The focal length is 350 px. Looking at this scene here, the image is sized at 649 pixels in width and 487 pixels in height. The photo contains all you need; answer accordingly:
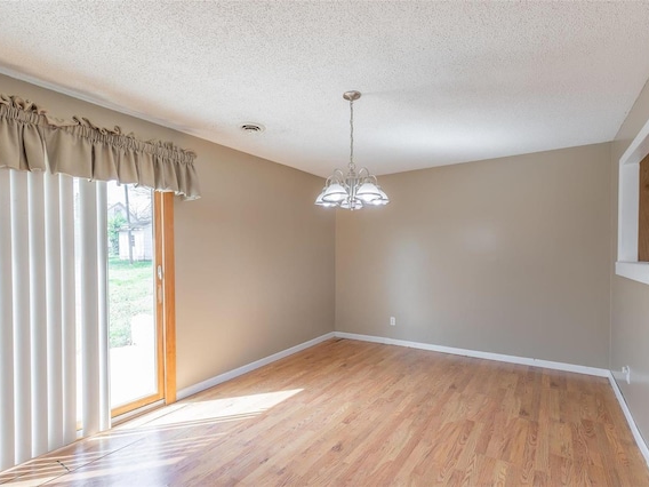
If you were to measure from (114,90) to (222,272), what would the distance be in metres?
1.85

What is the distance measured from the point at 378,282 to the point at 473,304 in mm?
1313

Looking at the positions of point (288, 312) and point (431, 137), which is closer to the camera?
point (431, 137)

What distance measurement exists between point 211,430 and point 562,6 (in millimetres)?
3358

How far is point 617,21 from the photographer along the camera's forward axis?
1.65 m

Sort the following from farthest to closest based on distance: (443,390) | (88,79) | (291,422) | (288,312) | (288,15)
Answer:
(288,312) → (443,390) → (291,422) → (88,79) → (288,15)

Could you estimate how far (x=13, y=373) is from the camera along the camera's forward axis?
224cm

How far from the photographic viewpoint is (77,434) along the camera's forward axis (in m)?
2.55

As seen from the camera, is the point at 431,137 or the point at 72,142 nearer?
the point at 72,142

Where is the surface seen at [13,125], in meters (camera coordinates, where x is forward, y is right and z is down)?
(2.16, -1.89, -0.72)

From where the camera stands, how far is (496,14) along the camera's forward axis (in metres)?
1.61

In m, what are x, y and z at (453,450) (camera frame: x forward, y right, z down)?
(2.35, 0.87, 1.41)

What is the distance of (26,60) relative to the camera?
2065mm

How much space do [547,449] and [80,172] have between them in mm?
3725

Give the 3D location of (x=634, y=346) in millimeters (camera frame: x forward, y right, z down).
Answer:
(2557, 2321, 774)

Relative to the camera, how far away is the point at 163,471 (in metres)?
2.20

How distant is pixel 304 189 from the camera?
15.9ft

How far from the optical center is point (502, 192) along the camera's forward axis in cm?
413

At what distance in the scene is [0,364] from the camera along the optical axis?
7.17ft

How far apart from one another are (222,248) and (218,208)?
415 millimetres

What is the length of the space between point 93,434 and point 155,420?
16.6 inches

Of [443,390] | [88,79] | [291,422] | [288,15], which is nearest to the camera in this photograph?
[288,15]

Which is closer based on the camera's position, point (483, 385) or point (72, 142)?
point (72, 142)
